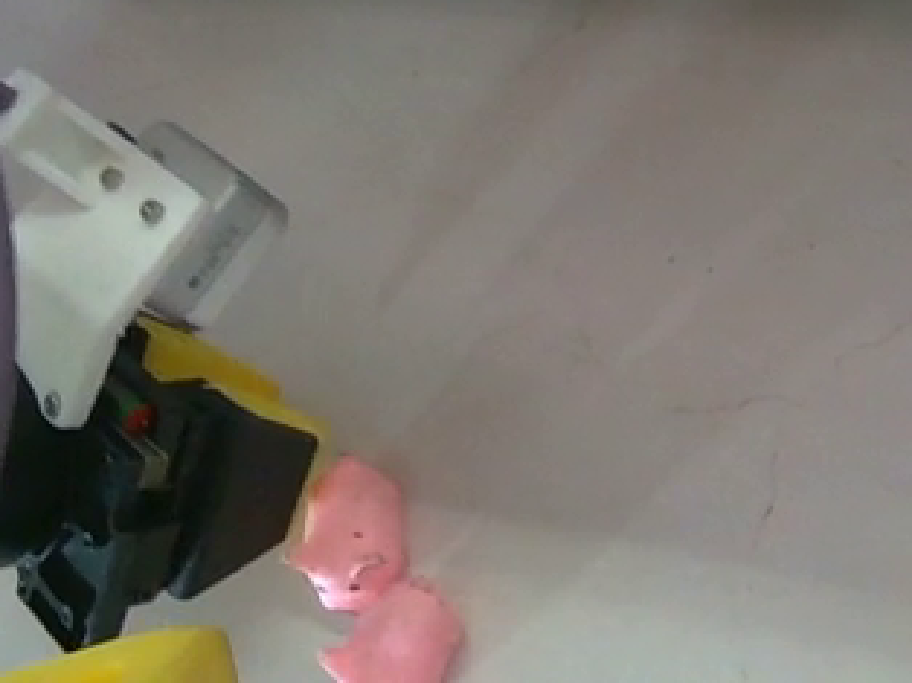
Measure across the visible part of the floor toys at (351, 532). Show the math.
Physical size ~ 3.8 cm
Endpoints: (303, 572), (398, 495)
Apparent size = sqrt((398 - 303)**2 + (572 - 495)**2) = 122 px
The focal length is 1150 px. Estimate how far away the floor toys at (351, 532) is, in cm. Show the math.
Distance = focal length * physical size / apparent size = 1150 * 3.8 / 122 = 35.8 cm
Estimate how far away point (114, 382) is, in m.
0.288
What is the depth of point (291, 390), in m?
0.405
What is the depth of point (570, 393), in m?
0.375
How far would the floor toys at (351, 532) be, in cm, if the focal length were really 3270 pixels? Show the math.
Distance = focal length * physical size / apparent size = 3270 * 3.8 / 122 = 101.9 cm
